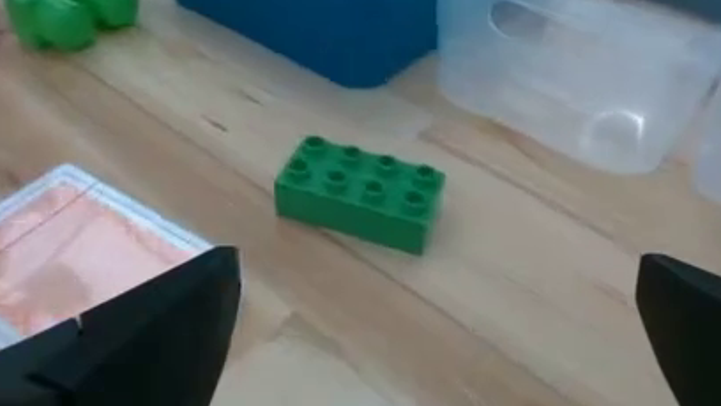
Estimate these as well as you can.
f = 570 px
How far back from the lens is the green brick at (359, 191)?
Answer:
Approximately 9.2 in.
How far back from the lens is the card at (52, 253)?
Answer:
Approximately 8.2 in.
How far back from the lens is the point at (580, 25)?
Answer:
Approximately 9.6 in.
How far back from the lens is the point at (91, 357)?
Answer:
Approximately 2.7 in.
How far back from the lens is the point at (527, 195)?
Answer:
Approximately 10.3 in.
